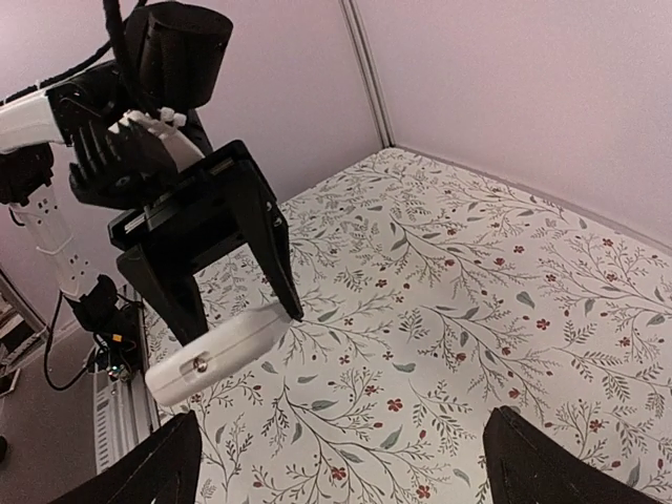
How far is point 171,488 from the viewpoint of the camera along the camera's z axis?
7.6 cm

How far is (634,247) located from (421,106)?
21.24 inches

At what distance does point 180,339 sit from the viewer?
0.175m

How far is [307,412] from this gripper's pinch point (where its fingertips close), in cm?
32.2

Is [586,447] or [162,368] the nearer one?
[162,368]

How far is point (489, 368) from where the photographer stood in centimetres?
35.8

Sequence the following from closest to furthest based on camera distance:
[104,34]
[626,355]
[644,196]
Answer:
[626,355], [644,196], [104,34]

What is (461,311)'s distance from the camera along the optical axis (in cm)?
43.3

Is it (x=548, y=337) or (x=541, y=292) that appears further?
(x=541, y=292)

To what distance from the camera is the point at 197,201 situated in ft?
0.617

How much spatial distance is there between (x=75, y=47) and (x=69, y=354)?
2.079 feet

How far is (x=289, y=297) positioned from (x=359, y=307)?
1.063 ft

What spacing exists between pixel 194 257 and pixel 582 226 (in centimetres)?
54.0

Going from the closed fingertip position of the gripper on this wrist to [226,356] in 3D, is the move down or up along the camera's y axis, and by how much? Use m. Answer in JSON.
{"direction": "up", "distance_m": 0.017}

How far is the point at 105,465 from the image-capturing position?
0.370 meters

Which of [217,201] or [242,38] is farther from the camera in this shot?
[242,38]

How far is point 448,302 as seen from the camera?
1.483 ft

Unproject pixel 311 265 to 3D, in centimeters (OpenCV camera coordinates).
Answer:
(-4.5, 2.5, 60.5)

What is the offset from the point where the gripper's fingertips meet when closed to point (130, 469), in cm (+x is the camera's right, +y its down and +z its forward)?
(-4.7, -0.4, -3.3)

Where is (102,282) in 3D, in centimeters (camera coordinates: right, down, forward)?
(-39.3, 5.5, 50.9)

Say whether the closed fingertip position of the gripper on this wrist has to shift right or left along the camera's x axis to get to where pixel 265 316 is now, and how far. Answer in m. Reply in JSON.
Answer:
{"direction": "left", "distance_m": 0.027}

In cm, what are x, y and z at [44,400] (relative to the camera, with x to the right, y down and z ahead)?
(-58.5, 30.0, 50.5)

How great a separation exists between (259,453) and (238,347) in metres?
0.317

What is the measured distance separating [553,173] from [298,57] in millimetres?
605

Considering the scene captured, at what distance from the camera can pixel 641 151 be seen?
37.4 cm

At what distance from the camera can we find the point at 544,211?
0.528 meters

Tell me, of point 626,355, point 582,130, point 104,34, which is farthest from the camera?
point 104,34
